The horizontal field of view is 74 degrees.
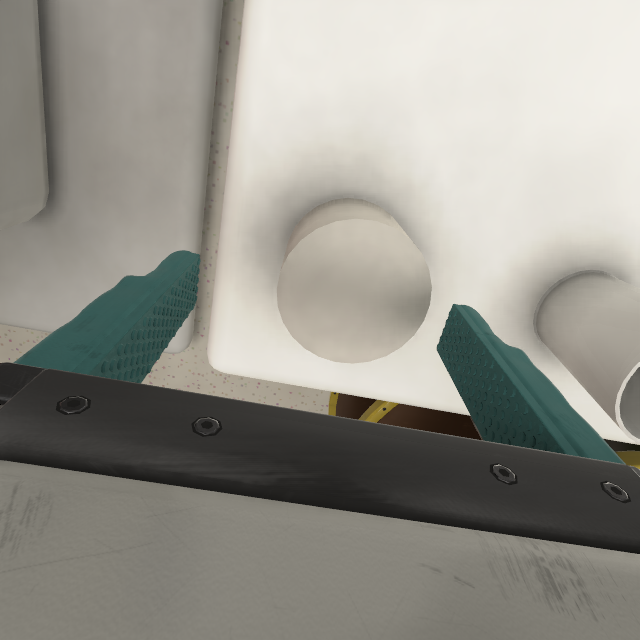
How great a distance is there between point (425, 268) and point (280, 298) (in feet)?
0.233

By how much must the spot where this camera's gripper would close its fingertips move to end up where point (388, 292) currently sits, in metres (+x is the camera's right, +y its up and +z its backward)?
(0.031, 0.006, -0.014)

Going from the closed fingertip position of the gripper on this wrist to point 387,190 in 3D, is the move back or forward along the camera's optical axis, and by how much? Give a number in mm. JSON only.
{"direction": "forward", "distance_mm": 57}

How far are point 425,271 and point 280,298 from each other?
2.79 inches

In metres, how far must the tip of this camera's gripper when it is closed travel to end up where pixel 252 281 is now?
0.094

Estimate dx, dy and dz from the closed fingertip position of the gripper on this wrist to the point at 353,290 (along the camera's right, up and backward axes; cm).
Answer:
(1.4, 0.7, -1.4)

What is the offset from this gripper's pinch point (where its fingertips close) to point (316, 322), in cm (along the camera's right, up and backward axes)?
(-0.4, -0.8, -2.1)

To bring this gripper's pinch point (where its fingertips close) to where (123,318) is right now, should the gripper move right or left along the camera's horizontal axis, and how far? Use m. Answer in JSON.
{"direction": "left", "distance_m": 0.055}

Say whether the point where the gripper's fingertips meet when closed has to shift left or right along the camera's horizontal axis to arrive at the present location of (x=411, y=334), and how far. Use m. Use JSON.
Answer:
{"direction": "right", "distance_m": 0.045}

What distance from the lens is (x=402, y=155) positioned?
0.235 meters

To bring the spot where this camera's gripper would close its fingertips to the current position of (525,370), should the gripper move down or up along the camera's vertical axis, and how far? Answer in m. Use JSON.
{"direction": "down", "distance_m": 0.023}

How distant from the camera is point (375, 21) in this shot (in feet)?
0.684

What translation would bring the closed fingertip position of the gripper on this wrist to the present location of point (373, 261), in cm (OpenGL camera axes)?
(2.3, 2.0, -0.8)

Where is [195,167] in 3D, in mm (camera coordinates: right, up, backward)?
(-304, 372, -1024)

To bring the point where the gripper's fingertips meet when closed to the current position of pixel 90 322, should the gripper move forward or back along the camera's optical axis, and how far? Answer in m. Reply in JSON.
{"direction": "back", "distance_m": 0.077}

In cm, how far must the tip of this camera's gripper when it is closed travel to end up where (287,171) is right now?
9.6

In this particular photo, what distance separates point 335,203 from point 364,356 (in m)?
0.086

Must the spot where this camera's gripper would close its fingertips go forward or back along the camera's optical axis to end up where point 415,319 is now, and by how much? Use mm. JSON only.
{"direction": "forward", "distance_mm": 22}

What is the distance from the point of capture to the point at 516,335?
28.2 centimetres

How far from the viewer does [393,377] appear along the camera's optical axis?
0.296 m
